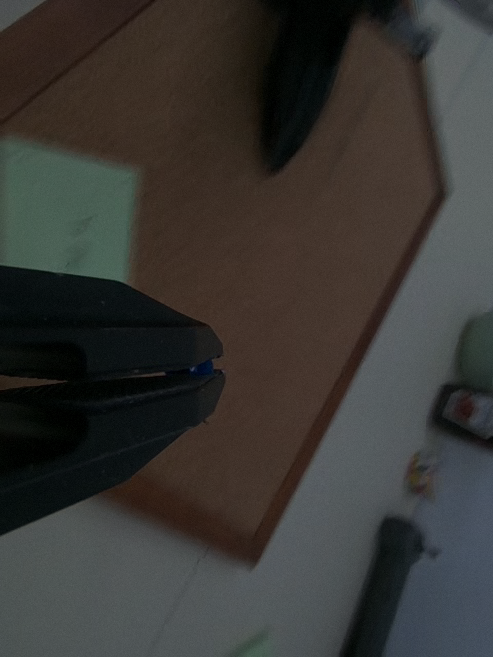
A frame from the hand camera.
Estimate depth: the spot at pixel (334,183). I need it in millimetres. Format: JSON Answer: {"answer_mm": 268}
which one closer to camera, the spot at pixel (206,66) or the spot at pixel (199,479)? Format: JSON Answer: {"answer": "spot at pixel (206,66)"}
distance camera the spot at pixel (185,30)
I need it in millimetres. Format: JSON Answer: {"answer_mm": 173}
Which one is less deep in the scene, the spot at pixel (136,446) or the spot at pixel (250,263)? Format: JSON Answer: {"answer": "spot at pixel (136,446)"}
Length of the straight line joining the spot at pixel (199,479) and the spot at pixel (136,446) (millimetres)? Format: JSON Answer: {"answer_mm": 173}
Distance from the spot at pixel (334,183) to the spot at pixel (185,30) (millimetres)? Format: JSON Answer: {"answer_mm": 132}
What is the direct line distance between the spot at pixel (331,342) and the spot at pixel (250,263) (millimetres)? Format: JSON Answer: {"answer_mm": 108}
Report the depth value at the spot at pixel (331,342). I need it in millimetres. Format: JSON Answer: {"answer_mm": 301}
